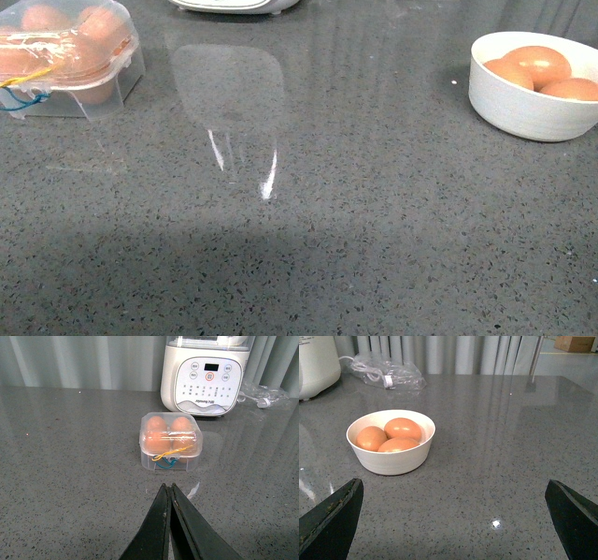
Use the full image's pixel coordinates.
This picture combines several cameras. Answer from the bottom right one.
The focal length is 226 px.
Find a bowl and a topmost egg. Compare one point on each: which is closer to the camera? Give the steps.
Bowl: pixel (389, 461), depth: about 27.0 cm
Topmost egg: pixel (402, 429), depth: about 32.9 cm
Comparison: 27.0 < 32.9
Closer: bowl
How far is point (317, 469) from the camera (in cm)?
30.7
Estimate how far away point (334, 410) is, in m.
0.470
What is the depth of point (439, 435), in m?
0.385
